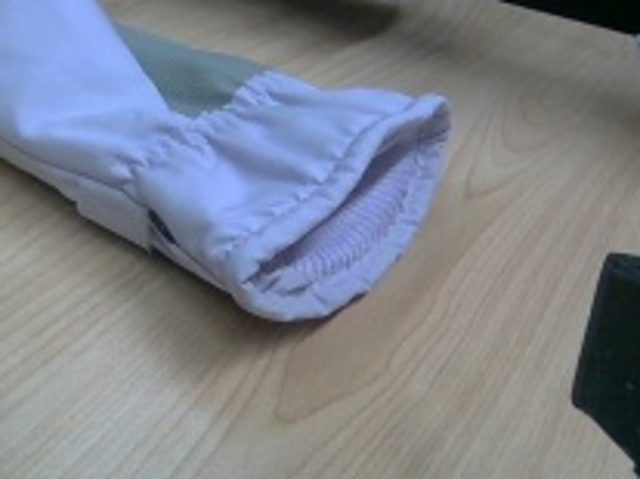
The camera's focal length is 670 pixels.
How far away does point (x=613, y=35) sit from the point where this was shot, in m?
~0.419 m

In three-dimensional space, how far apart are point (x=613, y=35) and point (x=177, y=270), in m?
~0.329 m

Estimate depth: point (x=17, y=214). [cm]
~19.8 cm

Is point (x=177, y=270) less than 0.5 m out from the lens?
Yes

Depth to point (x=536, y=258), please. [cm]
~23.1 cm

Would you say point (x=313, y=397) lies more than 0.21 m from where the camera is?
No

